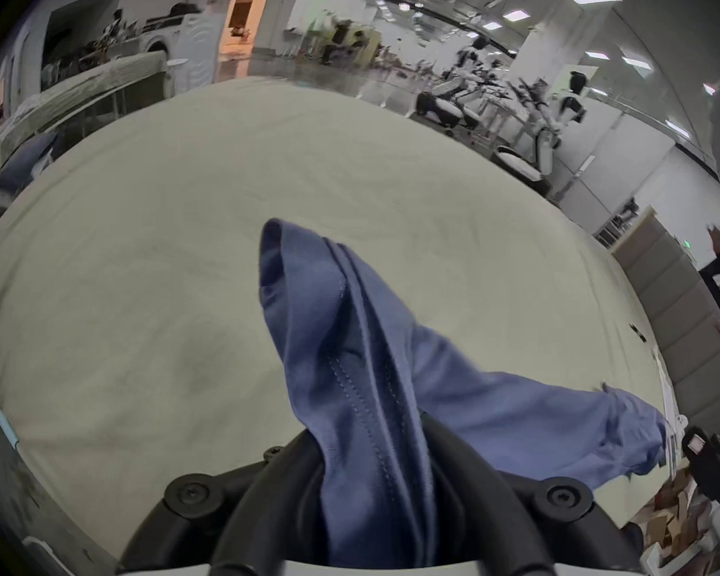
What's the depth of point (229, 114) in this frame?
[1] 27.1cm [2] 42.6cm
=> 2
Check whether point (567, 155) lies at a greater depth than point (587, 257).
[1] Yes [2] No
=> 1
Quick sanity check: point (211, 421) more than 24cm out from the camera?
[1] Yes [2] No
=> 2
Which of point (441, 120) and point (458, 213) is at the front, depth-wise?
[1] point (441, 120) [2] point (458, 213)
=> 2
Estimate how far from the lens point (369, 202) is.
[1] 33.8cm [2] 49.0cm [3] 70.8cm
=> 1
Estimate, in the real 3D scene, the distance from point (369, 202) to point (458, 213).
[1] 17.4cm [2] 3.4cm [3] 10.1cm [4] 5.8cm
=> 1
